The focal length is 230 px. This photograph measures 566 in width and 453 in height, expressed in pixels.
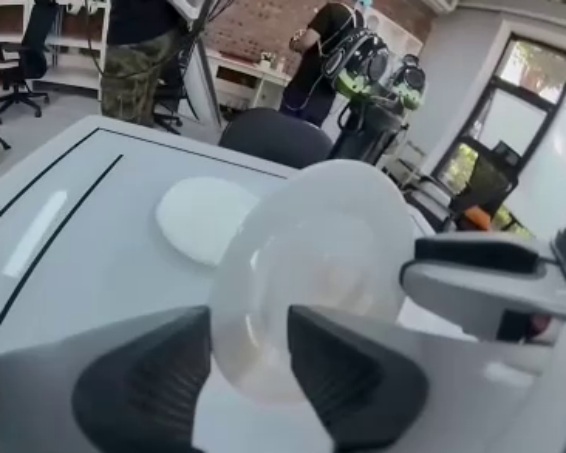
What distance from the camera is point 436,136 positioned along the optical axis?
2.510 meters

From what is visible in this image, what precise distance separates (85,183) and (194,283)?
0.191m

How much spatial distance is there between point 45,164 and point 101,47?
2.384 metres

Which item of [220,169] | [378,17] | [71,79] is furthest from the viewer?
[378,17]

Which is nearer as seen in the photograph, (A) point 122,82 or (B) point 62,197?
(B) point 62,197

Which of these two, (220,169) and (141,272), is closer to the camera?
(141,272)

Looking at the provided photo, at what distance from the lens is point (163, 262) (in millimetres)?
213

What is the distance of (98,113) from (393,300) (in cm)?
251.7

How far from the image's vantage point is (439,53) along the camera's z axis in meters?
2.334

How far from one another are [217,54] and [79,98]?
155.3 centimetres

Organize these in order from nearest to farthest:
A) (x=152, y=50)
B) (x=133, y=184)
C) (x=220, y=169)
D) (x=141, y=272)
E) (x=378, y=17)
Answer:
(x=141, y=272) → (x=133, y=184) → (x=220, y=169) → (x=152, y=50) → (x=378, y=17)

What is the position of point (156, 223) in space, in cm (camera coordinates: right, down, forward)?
(-14.2, 0.0, 24.0)

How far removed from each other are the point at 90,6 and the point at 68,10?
0.779 ft

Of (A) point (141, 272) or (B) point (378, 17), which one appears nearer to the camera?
(A) point (141, 272)

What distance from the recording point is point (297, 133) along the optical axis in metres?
0.770

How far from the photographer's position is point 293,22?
2.105 meters

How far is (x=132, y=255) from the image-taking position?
201mm

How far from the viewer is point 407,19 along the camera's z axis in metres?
2.254

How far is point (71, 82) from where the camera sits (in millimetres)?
1515

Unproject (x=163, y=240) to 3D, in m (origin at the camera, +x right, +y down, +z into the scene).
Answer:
(-0.127, 0.018, 0.230)

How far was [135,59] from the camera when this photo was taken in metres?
0.555

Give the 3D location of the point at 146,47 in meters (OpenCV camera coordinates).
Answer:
(-0.441, -0.589, 0.544)

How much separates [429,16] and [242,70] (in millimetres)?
2845
